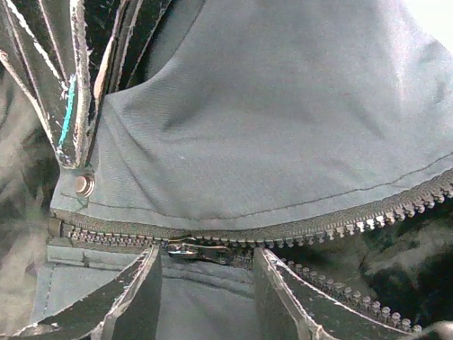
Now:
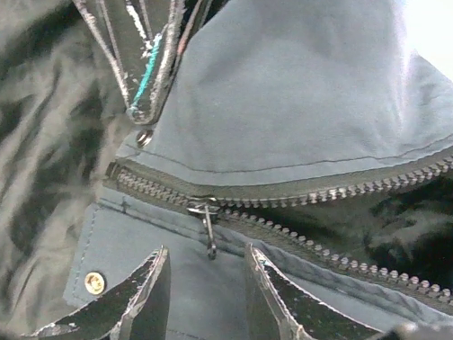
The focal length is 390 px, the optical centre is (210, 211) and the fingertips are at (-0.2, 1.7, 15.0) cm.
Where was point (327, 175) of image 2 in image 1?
[312, 217]
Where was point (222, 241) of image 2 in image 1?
[204, 275]
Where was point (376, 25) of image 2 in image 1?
[356, 40]
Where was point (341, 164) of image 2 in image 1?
[325, 202]
